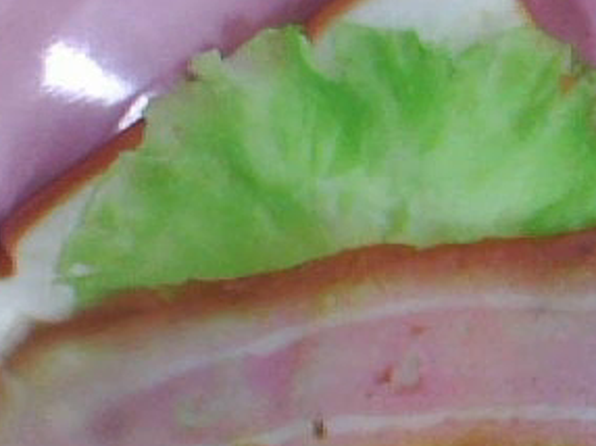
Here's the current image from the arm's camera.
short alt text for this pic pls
Close-up of lettuce and a pink meat-like slice

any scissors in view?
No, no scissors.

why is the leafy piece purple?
It isn't purple, the leafy piece is green.

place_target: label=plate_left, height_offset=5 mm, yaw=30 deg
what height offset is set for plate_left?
5 mm

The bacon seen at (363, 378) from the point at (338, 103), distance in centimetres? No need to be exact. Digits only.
5

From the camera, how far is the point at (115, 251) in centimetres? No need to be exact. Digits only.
17

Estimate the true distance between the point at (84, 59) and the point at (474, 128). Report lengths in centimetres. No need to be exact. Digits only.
7

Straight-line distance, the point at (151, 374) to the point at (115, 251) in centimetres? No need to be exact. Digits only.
2

